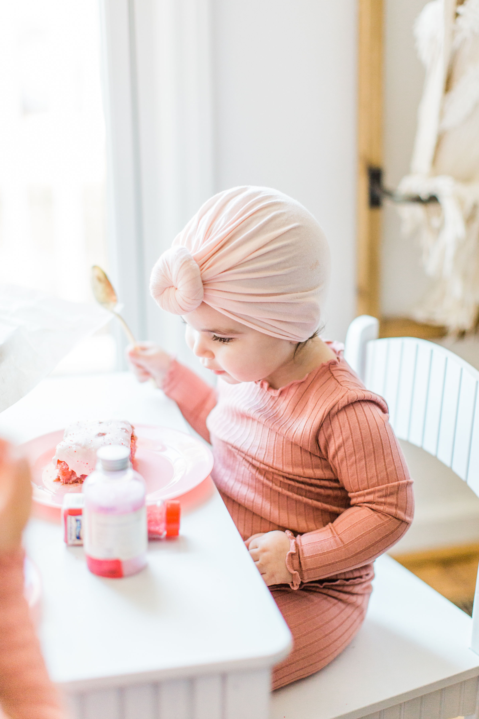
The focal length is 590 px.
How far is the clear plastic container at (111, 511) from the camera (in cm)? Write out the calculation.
Edge pixels: (112, 445), (116, 578)
True size ≈ 12.2 cm
Size in the image = sqrt((116 - 112)^2 + (578 - 445)^2) = 133 px
Distance from the camera = focal length * true size / size in the image = 590 * 12.2 / 133 = 54.1 cm
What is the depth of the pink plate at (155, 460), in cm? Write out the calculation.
Edge pixels: (31, 471), (213, 457)
True size ≈ 24.7 cm
Size in the image = sqrt((213 - 31)^2 + (471 - 457)^2) = 183 px
Distance from the camera = focal length * true size / size in the image = 590 * 24.7 / 183 = 79.6 cm
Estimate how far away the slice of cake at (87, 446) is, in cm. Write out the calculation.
Edge pixels: (54, 479), (133, 427)
True size ≈ 11.8 cm
Size in the image = sqrt((133 - 54)^2 + (479 - 427)^2) = 95 px
Distance from the camera = focal length * true size / size in the image = 590 * 11.8 / 95 = 73.3 cm
